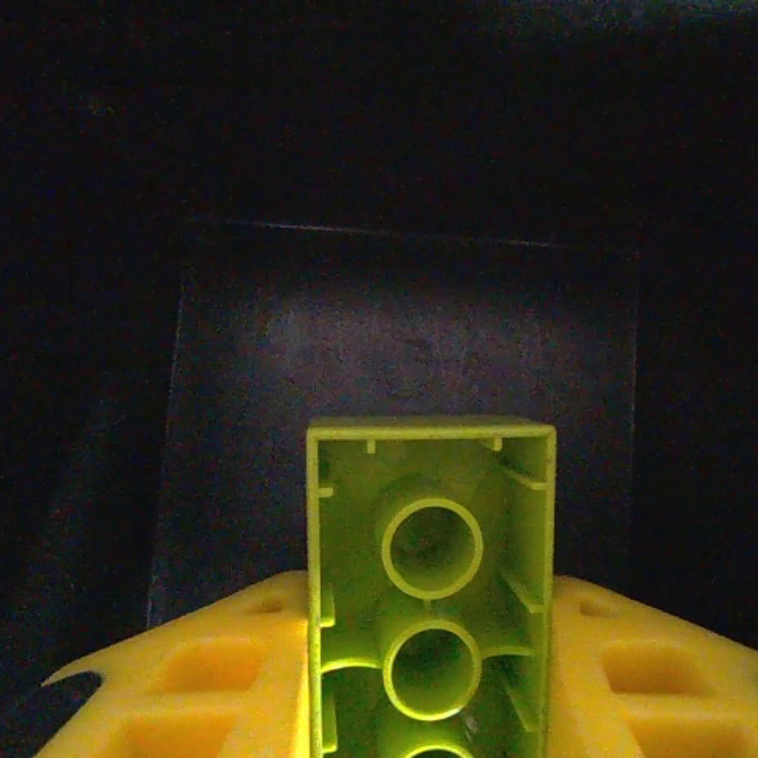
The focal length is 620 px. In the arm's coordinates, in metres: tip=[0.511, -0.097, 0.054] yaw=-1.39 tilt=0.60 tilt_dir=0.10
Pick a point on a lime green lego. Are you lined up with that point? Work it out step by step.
Lime green lego: at (408, 545)
Spot straight below the gripper: (429, 610)
Error right in the image ≈ -0.004 m
Error up in the image ≈ 0.010 m
Image right, in the arm's axes = (cos(yaw), sin(yaw)) = (cos(-1.39), sin(-1.39)) = (0.180, -0.984)
Image up, in the arm's axes = (-sin(yaw), cos(yaw)) = (0.984, 0.180)
Move = error right × image right + error up × image up = -0.004 × (0.180, -0.984) + 0.010 × (0.984, 0.180) = (0.009, 0.006) m
New position = tip + move = (0.511, -0.097) + (0.009, 0.006) = (0.520, -0.091) m
Distance to move = √(0.009² + 0.006²) = 0.011 m
Lined up (within 0.02 m)? 0.011 < 0.02, so yes
